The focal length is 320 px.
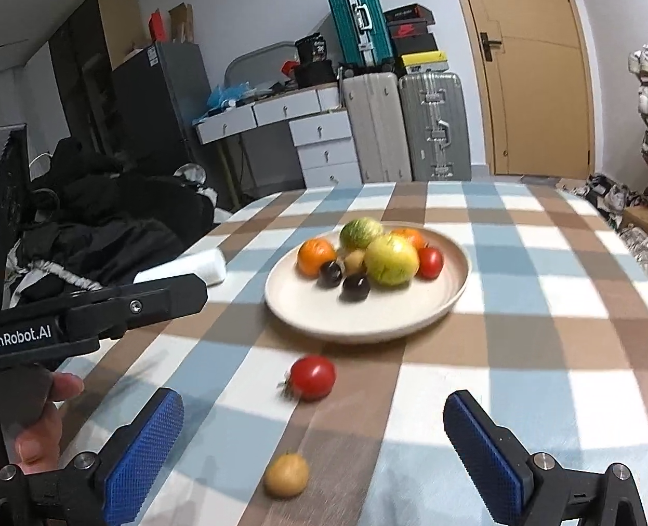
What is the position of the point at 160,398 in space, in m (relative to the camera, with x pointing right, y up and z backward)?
(-0.055, -0.044, -0.090)

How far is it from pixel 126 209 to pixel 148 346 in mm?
599

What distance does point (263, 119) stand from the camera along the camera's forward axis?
1.90 m

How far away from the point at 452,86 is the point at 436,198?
4.824 ft

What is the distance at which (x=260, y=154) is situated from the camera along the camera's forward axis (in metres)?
2.38

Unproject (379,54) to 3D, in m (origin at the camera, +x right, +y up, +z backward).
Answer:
(0.336, 1.262, -1.598)

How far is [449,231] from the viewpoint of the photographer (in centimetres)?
41.2

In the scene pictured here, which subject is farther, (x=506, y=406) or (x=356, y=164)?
(x=356, y=164)

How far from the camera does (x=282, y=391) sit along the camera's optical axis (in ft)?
0.75

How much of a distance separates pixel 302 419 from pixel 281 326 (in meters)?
0.11

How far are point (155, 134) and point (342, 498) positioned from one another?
2533 millimetres

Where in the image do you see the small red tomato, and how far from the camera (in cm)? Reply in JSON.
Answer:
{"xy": [312, 376], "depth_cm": 20.8}

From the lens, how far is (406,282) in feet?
1.04

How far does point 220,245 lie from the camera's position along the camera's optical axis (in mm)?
544

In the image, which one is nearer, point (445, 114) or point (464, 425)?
point (464, 425)

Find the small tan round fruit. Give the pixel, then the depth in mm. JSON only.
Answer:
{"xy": [286, 475], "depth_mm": 145}

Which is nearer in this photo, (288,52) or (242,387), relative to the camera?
(242,387)

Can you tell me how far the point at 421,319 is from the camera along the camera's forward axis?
0.761 feet

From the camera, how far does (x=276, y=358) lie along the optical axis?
264mm
